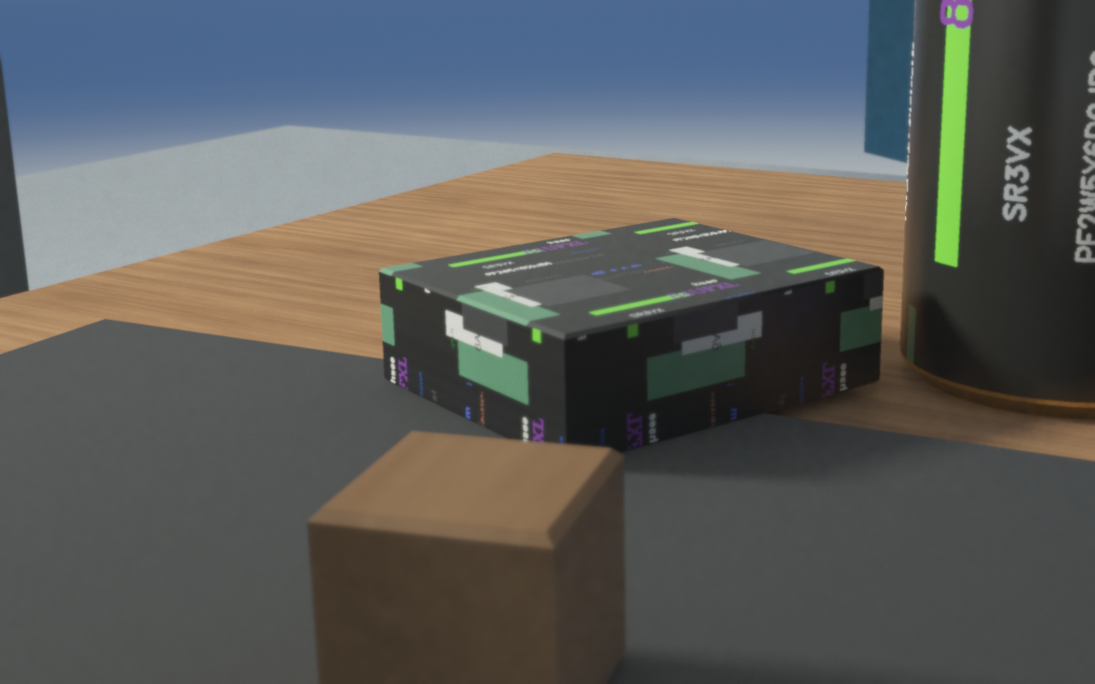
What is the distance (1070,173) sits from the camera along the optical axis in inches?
11.92

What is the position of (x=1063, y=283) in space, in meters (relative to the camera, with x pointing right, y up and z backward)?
(0.105, 0.012, -0.309)

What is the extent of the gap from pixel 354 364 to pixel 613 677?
0.536 feet

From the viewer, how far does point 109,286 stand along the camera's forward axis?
452 millimetres

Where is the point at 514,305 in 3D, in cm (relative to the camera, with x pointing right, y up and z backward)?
(-0.7, 0.7, -30.5)

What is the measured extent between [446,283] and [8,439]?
0.317ft

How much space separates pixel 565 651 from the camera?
0.615 feet

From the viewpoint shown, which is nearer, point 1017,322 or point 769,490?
point 769,490

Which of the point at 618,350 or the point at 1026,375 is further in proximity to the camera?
the point at 1026,375

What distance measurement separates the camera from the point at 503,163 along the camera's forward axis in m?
5.340

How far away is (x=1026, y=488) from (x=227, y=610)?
0.144 metres

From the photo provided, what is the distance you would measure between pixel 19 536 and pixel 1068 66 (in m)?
0.216

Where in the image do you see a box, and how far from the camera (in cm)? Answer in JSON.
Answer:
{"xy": [630, 332], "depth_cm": 29.3}

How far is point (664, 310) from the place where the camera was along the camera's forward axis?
0.299 m

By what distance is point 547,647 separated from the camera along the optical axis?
0.604 ft

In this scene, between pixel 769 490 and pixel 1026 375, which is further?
pixel 1026 375

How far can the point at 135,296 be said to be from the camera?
440 millimetres

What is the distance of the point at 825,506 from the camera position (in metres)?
0.271
